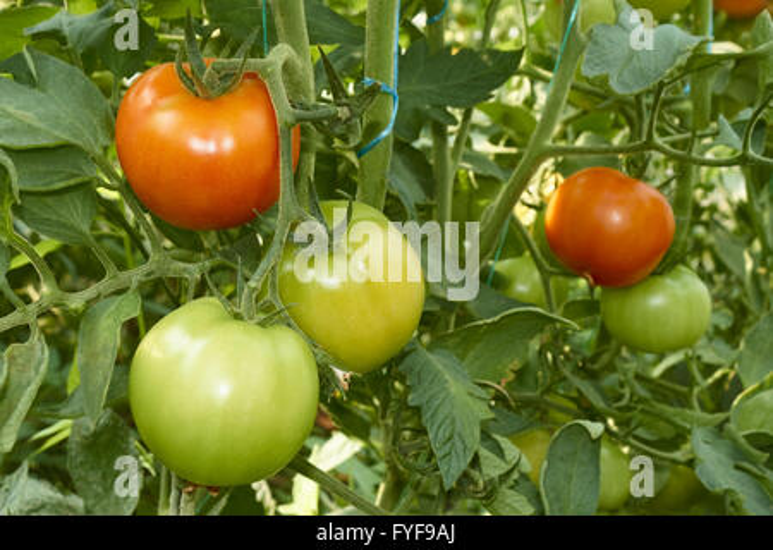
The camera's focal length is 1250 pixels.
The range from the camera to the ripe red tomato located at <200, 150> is 20.0 inches.
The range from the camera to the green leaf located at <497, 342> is 24.9 inches.
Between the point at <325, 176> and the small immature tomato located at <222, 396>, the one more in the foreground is the small immature tomato located at <222, 396>.
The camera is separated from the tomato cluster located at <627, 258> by 28.2 inches.
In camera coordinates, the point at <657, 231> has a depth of 28.3 inches.
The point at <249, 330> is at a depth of 19.0 inches.
